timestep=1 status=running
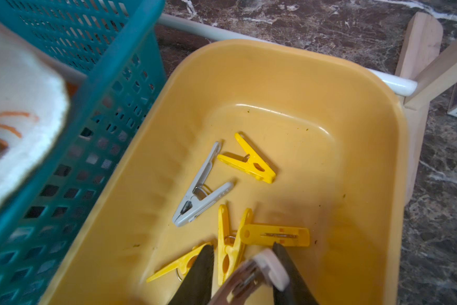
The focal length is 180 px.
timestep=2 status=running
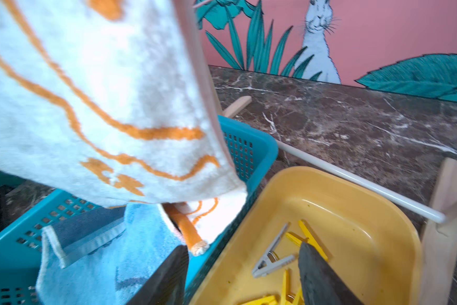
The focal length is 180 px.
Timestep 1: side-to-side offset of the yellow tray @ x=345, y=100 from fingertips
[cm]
Right: 8.1 cm.

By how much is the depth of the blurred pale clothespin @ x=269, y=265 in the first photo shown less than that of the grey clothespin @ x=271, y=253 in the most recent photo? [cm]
16.2 cm.

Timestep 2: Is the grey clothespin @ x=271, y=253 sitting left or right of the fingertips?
Right.

